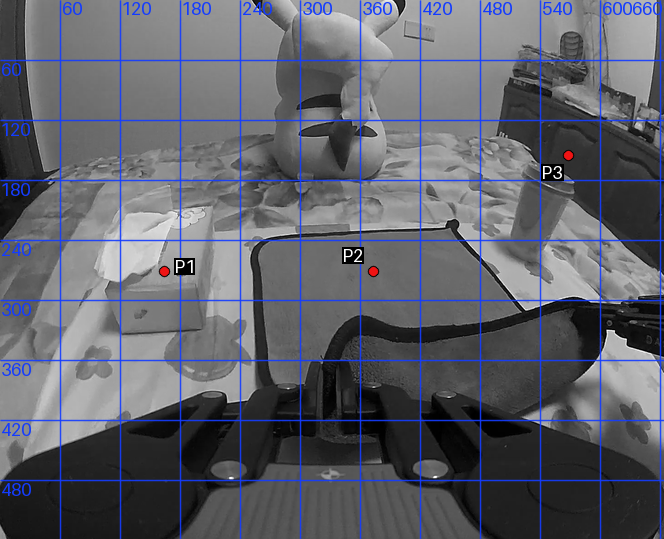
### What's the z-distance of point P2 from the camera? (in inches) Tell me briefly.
15.4 inches, roughly.

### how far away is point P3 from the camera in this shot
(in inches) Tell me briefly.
Looks like 50.2 inches.

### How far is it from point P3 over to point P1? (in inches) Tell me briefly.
Best guess: 67.5 inches.

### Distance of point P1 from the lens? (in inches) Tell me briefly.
Roughly 10.9 inches from the viewpoint.

